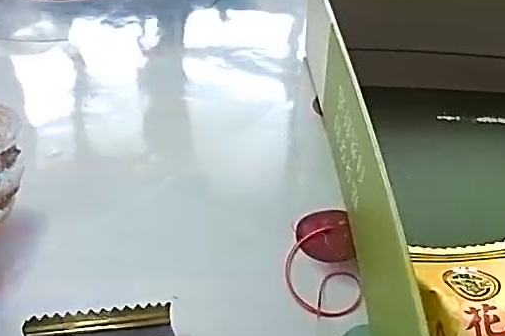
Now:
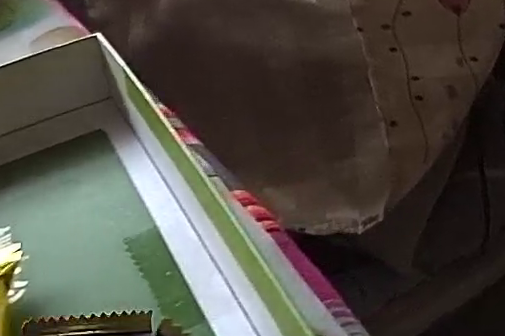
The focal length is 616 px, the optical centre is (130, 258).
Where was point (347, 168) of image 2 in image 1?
out of view
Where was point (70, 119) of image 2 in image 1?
out of view
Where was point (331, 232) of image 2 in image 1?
out of view
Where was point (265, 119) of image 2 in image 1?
out of view
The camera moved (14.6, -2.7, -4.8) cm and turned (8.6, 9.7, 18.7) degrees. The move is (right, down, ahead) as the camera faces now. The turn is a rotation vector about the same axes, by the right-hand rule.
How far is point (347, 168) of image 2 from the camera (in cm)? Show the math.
Same point in image 1: out of view, so can't triangulate
Depth ≈ 51.4 cm
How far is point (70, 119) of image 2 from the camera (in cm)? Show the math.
Same point in image 1: out of view, so can't triangulate
Depth ≈ 27.9 cm
